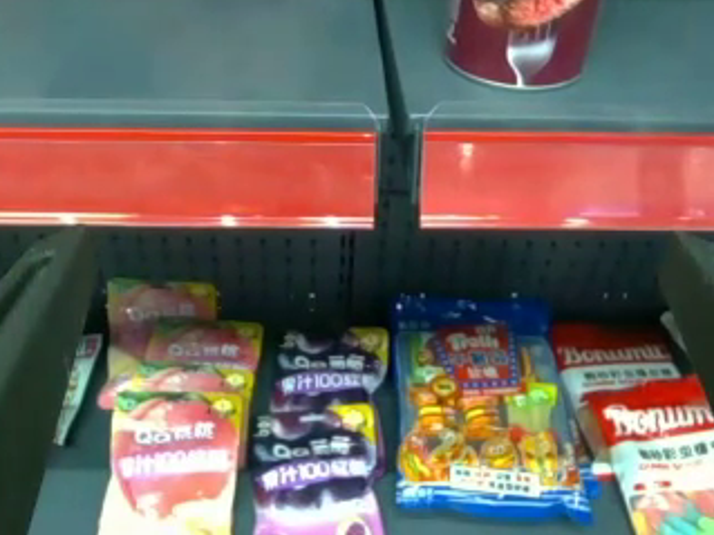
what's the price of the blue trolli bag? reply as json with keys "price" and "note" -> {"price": null, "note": "can't tell the price from this photo"}
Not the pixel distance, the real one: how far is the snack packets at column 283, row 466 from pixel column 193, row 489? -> About 3.1 in
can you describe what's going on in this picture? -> it's a view of dark store-style shelves with red strips along the front edge of the upper one. the lower shelf holds colorful candy bags, including peach and purple grape-looking pouches, a blue trolli bag and some red and white ones. part of a can with a fork picture on it shows on the shelf above, and dark gripper fingers poke in at both sides.
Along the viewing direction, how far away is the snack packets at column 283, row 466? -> About 25.1 in
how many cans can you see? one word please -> one
